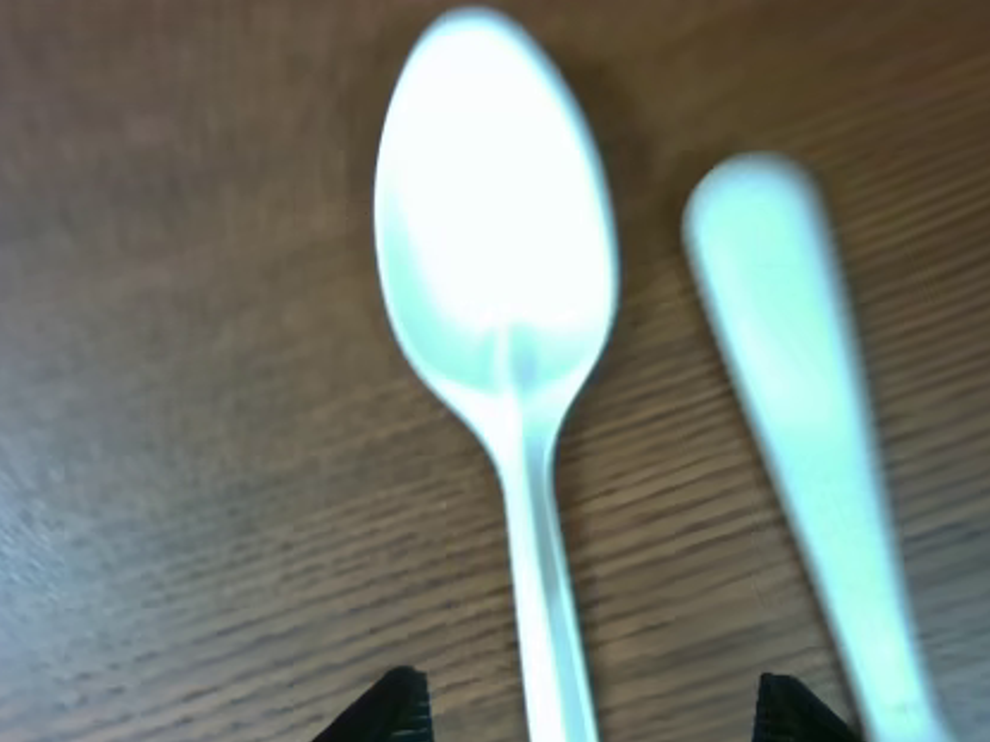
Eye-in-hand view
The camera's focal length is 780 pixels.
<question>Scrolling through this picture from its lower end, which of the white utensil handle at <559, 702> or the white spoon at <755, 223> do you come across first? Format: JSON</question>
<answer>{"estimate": "the white utensil handle"}</answer>
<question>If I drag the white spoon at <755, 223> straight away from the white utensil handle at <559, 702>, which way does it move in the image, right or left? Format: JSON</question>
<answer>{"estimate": "right"}</answer>
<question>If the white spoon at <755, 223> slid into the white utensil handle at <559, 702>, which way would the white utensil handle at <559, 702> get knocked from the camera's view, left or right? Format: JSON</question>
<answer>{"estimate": "left"}</answer>
